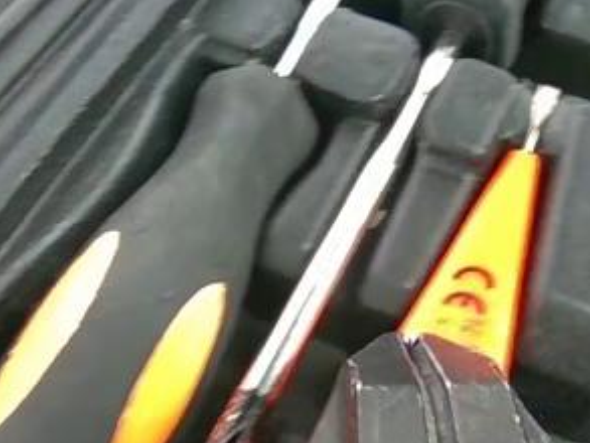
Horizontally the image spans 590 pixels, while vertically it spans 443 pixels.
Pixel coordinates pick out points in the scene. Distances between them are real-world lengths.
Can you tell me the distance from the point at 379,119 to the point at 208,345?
0.05m

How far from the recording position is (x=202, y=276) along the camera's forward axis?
0.10 m

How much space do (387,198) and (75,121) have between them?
4.5 centimetres

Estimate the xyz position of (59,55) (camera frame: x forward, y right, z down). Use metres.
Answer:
(0.121, -0.034, -0.024)

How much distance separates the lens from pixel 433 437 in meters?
0.08

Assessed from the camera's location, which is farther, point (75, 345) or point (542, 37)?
point (542, 37)

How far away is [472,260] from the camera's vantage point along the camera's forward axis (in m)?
0.11

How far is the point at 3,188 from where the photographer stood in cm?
10.6

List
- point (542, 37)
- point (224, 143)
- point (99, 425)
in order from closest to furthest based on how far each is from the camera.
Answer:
point (99, 425)
point (224, 143)
point (542, 37)

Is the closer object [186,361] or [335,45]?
[186,361]

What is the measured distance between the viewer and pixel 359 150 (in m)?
0.12

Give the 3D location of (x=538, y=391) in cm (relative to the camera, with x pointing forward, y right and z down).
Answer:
(10.7, 3.4, 2.3)

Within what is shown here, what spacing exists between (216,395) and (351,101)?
5.1 centimetres

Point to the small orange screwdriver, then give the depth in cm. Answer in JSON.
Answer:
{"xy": [486, 270], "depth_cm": 11.0}

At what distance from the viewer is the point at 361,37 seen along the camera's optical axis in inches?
5.25

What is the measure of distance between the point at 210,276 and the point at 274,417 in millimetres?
20

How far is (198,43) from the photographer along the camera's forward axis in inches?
5.12

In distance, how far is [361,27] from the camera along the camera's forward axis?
13.5 cm
